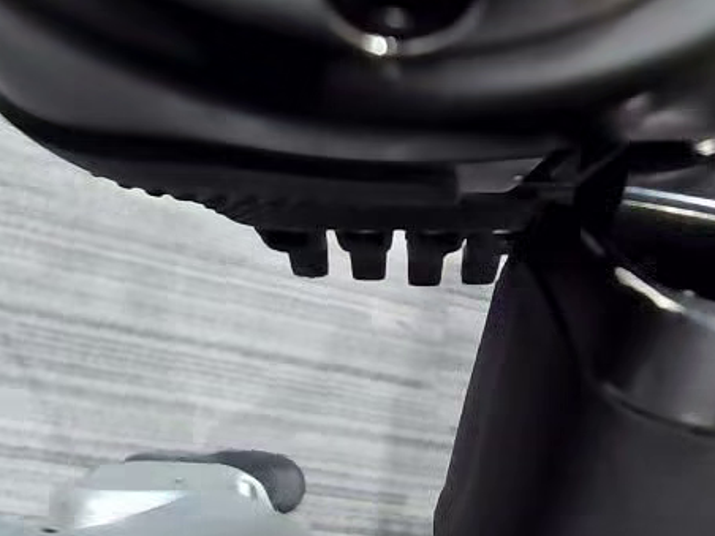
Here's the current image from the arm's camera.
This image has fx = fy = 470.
[INFO] depth at point [470, 465]: 0.061m
[INFO] point [440, 364] distance from lens: 0.614m
[INFO] farther object (point [469, 514] | point [13, 218]): point [13, 218]
[INFO] camera depth of point [173, 144]: 0.059m
